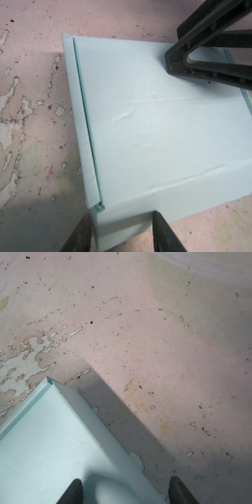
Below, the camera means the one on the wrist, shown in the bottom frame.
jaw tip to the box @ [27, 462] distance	6.5 centimetres.
